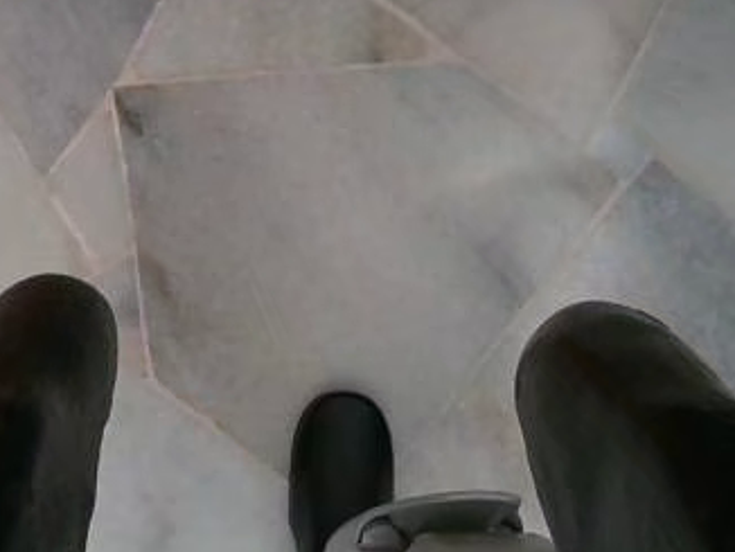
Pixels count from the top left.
The marble floor at (337, 194) is how far from the camera in centimetres? Roughly 65.6 centimeters.
Camera distance of pixel (434, 16) in centimetres? Roughly 67.2 centimeters.
Depth estimate for pixel (580, 375), please. (Unit: centimetres) Roughly 9.5 centimeters.
Could you tell me how far apart pixel (434, 16) and pixel (652, 165) really are in centimetres? Roughly 18.8 centimeters.
If you measured straight from pixel (28, 102) to pixel (580, 375) with a ruler, what would you get in centimetres? Roughly 61.7 centimeters.
